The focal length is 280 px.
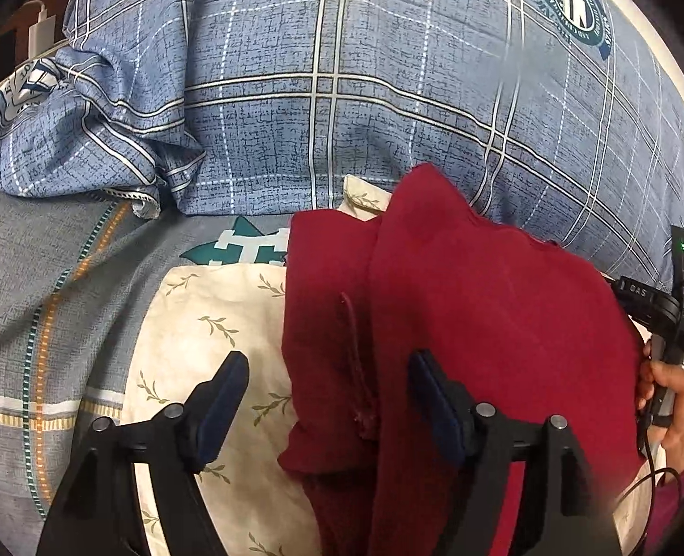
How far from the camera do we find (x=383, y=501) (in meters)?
0.077

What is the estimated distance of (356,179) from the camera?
208 millimetres

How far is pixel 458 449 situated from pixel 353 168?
198 mm

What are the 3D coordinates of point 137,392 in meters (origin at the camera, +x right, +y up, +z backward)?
(-0.113, -0.063, -0.112)

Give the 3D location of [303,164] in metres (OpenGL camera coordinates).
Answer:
(-0.030, 0.090, -0.205)

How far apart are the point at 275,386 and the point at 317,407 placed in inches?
1.18

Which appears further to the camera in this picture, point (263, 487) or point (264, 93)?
point (264, 93)

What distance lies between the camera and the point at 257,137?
0.185 m

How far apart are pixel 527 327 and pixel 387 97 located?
0.178m

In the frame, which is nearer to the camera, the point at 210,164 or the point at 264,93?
the point at 264,93

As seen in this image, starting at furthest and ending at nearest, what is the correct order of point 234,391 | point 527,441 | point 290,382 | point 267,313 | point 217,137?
point 217,137, point 267,313, point 290,382, point 234,391, point 527,441

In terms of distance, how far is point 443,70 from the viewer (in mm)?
155

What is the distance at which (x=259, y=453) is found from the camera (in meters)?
0.102

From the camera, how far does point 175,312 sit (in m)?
0.144

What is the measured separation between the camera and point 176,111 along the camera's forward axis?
0.142m

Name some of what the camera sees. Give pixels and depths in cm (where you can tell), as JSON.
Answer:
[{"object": "red garment", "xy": [499, 329]}, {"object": "cream pillow", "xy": [199, 329], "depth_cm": 13.7}]

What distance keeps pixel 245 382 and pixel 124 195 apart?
164 millimetres

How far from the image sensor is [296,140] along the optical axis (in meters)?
0.190
